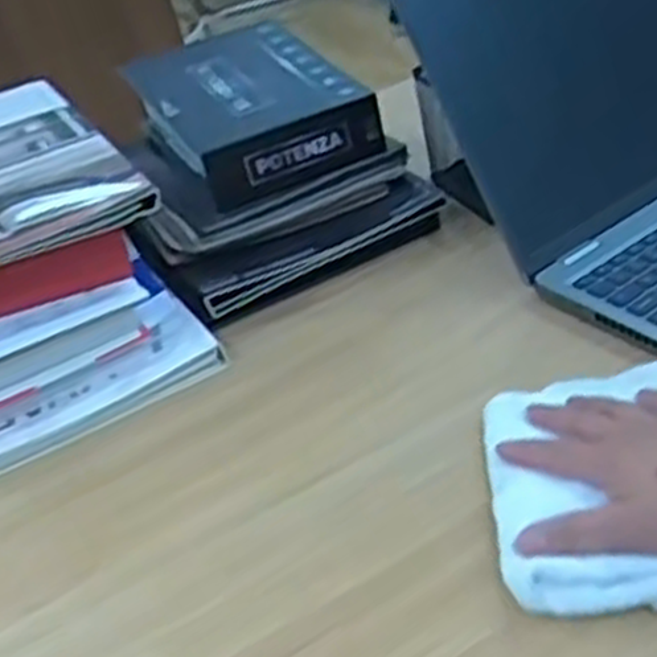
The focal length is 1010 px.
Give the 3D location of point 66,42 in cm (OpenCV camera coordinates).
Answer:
(-55.8, -61.6, 243.0)

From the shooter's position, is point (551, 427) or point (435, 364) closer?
point (551, 427)

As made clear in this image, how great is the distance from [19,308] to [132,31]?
1.874m

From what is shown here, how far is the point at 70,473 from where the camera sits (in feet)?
2.187

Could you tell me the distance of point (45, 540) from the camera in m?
0.607

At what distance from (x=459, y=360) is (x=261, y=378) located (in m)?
0.136

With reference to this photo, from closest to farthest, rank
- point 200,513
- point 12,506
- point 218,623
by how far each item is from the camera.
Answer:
point 218,623
point 200,513
point 12,506

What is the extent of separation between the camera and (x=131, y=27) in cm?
245.3

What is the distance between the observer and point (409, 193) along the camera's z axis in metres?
0.795

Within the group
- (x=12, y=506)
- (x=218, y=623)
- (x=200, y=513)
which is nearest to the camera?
(x=218, y=623)

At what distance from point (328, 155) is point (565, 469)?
0.367 meters

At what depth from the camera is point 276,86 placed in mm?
839

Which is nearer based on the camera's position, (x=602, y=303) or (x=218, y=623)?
(x=218, y=623)

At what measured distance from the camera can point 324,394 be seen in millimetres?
670

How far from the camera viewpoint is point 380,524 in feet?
1.806

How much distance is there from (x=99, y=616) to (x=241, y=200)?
0.346 m

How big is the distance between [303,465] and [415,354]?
11.8cm

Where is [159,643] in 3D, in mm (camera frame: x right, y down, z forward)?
(-87, 165, 529)

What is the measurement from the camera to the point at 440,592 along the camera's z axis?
1.656ft

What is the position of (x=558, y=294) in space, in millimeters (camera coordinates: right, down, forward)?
(157, -23, 676)

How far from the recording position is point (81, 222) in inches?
27.21

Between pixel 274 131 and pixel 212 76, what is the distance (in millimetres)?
109
